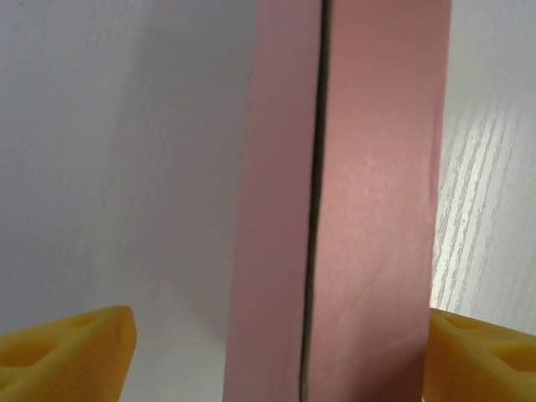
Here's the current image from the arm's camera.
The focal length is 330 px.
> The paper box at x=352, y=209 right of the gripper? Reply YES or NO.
YES
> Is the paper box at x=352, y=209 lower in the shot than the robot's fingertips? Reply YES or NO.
NO
